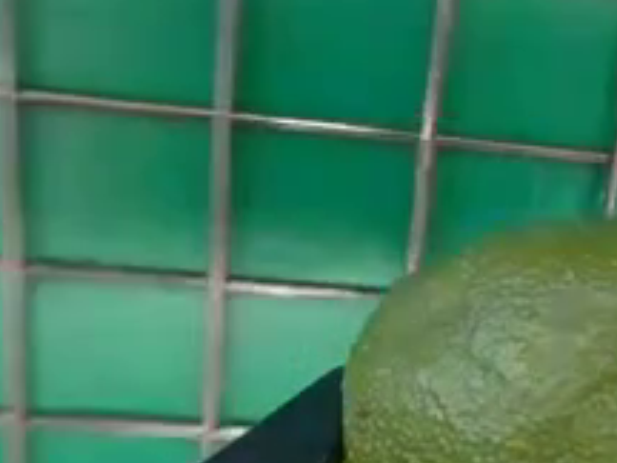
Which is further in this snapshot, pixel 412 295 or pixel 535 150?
pixel 535 150

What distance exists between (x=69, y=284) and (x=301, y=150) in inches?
1.61

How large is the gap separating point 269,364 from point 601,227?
0.080m

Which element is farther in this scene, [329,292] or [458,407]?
[329,292]

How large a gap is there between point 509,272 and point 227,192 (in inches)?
2.81

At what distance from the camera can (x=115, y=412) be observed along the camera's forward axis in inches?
6.22

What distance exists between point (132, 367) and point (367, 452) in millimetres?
78

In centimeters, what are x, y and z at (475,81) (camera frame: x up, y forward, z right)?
(2.2, 13.8, 2.5)

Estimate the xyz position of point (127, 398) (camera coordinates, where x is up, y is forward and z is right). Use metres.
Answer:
(-0.027, 0.157, -0.028)

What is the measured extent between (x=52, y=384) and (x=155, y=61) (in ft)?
0.178

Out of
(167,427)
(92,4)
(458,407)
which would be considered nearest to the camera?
(458,407)

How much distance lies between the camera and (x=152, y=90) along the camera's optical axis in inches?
5.59

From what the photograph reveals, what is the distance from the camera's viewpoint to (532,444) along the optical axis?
0.251 ft

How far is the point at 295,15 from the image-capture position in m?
0.137

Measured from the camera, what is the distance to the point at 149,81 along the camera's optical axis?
142 mm

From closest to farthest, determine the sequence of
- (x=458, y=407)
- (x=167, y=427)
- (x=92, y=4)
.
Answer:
(x=458, y=407) → (x=92, y=4) → (x=167, y=427)

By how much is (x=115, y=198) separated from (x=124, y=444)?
0.138 ft

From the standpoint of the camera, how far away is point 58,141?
0.145 meters

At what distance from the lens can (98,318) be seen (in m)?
0.152

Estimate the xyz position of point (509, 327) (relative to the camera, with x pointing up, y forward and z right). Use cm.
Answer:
(-0.8, 7.9, 1.7)

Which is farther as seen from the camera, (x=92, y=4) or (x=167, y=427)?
(x=167, y=427)

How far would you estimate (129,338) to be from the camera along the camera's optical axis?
0.153m

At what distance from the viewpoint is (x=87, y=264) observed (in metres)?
0.150
